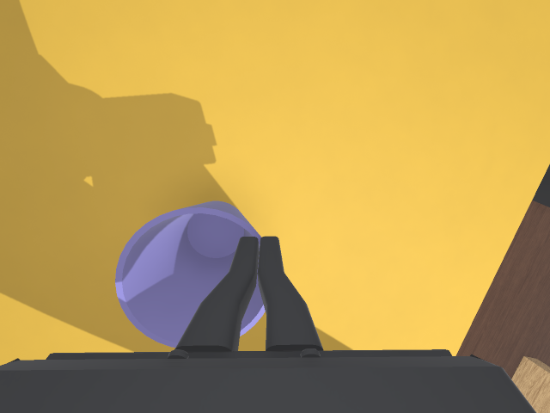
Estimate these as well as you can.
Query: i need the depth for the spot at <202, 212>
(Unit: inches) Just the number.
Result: 4.4
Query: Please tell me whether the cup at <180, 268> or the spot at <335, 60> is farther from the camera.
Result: spot at <335, 60>
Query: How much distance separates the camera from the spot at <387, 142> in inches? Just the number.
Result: 8.5
